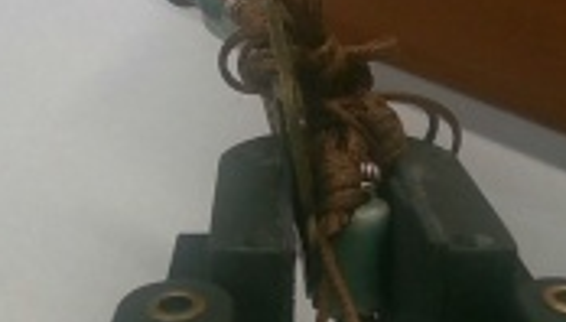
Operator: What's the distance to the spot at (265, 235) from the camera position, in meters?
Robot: Around 0.080 m.
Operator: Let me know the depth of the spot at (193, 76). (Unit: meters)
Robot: 0.232 m, roughly.
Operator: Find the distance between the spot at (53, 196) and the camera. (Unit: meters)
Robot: The depth is 0.206 m.
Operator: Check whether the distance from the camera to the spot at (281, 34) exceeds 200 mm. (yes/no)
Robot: No
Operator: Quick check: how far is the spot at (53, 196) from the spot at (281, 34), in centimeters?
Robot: They're about 12.8 cm apart.
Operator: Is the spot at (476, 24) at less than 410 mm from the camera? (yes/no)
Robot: Yes
